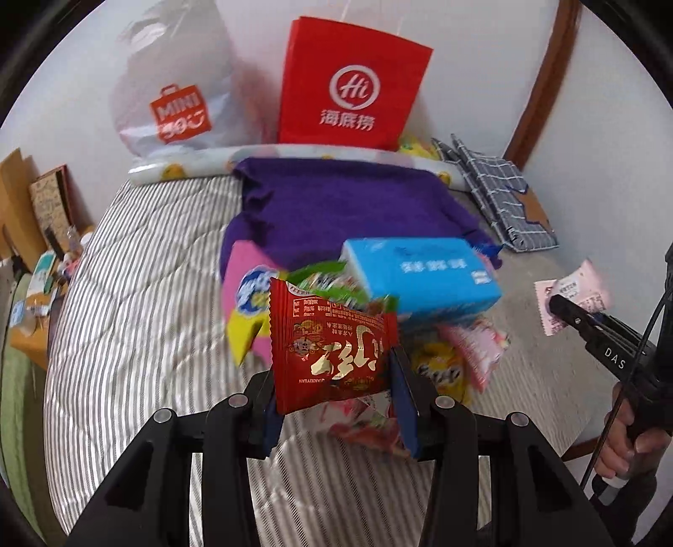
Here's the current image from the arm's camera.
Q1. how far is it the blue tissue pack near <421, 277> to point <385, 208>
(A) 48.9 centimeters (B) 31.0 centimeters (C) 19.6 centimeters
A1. C

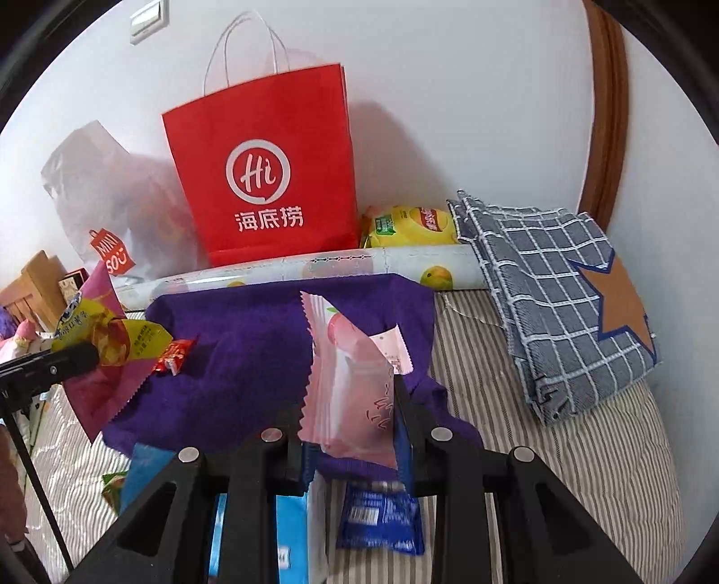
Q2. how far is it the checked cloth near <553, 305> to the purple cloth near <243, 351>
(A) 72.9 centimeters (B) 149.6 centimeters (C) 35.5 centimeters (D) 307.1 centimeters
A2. C

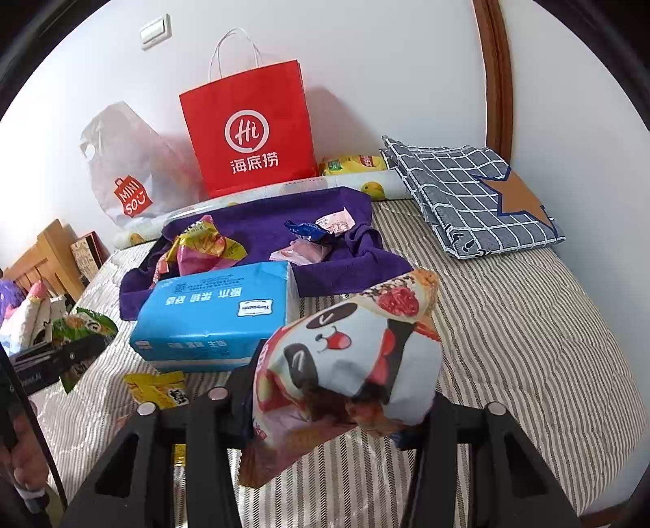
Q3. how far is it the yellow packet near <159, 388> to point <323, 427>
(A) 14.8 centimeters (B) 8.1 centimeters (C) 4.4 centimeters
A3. A

